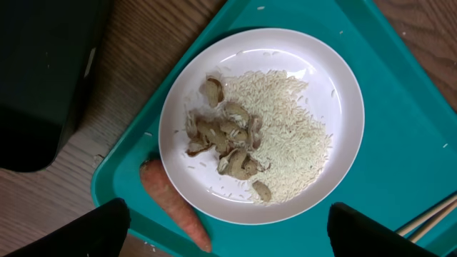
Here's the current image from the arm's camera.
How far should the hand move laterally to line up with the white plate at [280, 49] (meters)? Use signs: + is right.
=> 0.043
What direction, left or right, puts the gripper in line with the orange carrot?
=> left
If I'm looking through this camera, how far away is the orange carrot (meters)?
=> 0.203
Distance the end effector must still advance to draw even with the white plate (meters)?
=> 0.136
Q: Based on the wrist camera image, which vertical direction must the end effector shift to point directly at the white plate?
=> up
